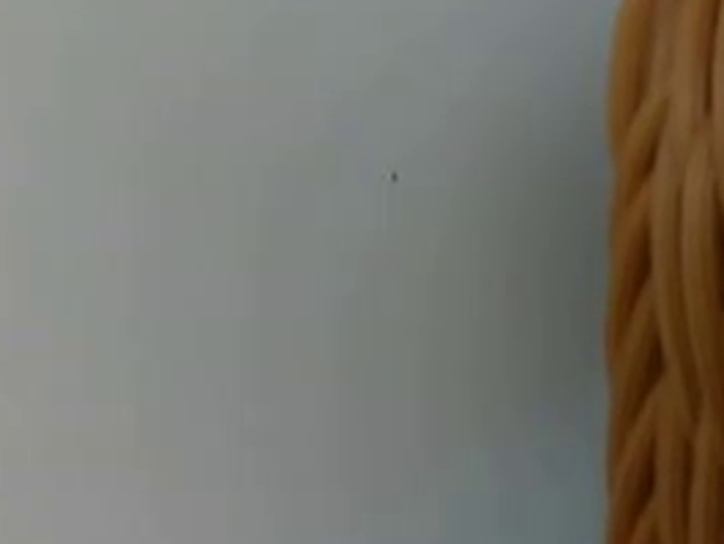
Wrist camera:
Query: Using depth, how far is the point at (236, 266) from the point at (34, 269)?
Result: About 1in
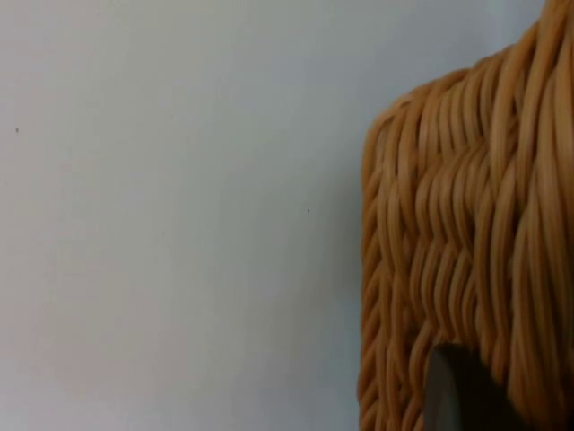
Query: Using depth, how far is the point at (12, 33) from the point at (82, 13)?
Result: About 1in
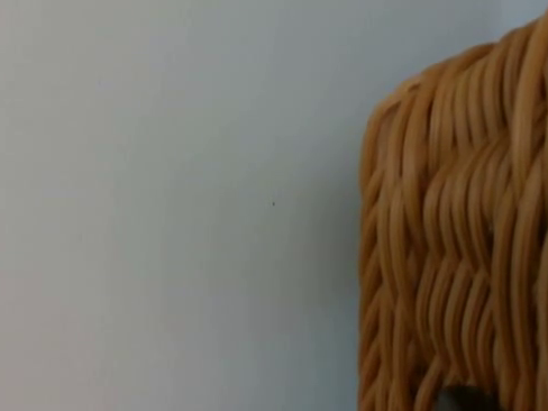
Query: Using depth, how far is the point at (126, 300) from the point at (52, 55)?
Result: About 3in
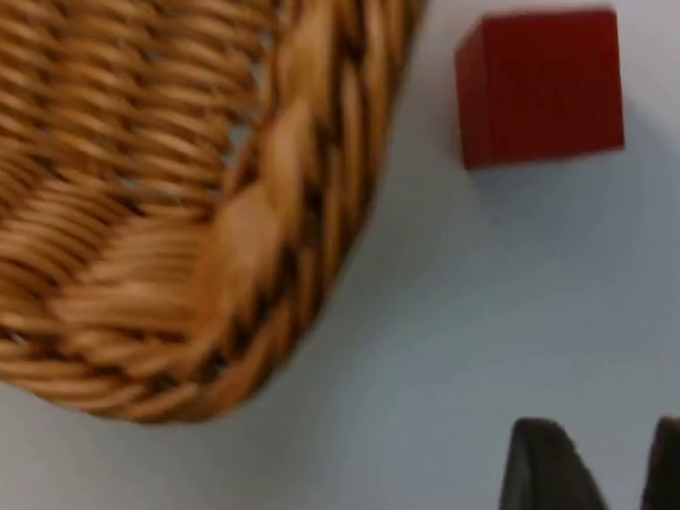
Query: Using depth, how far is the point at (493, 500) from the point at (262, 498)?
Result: About 4in
